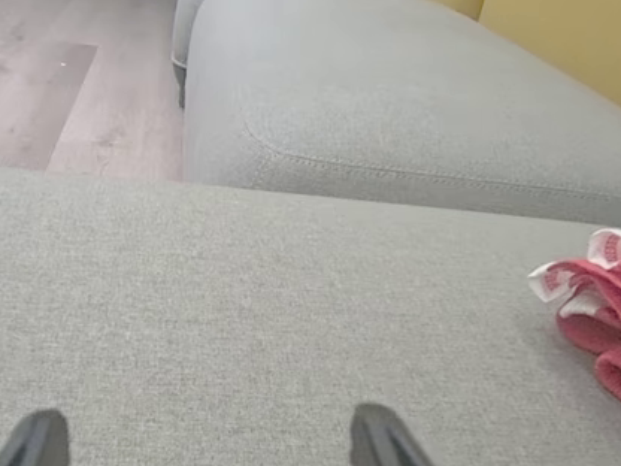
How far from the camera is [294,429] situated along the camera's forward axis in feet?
0.863

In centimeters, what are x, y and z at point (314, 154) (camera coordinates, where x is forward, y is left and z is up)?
(71.9, -0.1, 7.2)

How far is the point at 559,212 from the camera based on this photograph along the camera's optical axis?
2.511 feet

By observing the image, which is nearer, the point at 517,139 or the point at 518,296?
the point at 518,296

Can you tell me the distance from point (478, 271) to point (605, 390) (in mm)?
105

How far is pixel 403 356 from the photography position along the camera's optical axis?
32.0 centimetres

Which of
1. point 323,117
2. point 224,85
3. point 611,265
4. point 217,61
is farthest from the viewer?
point 217,61

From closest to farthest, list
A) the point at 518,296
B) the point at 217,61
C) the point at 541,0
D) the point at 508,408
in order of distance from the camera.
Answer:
the point at 508,408 → the point at 518,296 → the point at 217,61 → the point at 541,0

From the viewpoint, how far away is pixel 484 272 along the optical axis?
0.414 metres

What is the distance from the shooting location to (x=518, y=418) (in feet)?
0.970

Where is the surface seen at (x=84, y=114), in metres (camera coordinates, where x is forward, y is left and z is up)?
(1.781, 0.548, 0.288)

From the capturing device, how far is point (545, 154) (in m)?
0.791

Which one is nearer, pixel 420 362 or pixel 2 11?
pixel 420 362

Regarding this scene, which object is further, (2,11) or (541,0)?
(2,11)

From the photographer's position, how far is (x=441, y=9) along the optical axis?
5.039 ft

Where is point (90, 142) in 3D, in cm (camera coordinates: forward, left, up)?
(161.9, 48.7, 20.1)

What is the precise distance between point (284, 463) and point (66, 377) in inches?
3.55

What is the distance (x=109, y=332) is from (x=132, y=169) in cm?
126.8

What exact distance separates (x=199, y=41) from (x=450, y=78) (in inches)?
24.73

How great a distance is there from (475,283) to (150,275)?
0.171 metres

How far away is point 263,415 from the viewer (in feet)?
0.876

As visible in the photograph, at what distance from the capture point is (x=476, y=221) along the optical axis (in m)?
0.499

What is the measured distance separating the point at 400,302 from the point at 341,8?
40.36 inches
